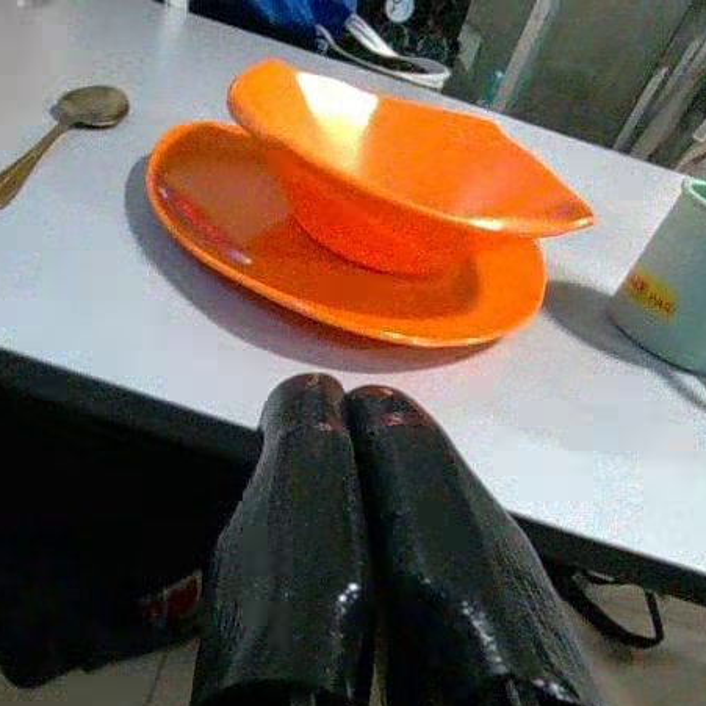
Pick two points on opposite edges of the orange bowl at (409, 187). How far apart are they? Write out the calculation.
True size ≈ 13.6 cm
Opposite edges: (263, 146), (564, 231)
Size in pixels = √((564 - 263)² + (231 - 146)²) = 313 px
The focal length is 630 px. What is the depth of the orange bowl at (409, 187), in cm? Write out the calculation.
Depth = focal length × true size / size in pixels = 630 × 13.6 / 313 = 27.4 cm
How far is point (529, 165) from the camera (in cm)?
36.1
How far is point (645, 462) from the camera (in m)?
0.268
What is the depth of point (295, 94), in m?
0.365
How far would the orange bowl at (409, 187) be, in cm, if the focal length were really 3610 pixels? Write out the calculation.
Depth = focal length × true size / size in pixels = 3610 × 13.6 / 313 = 156.9 cm
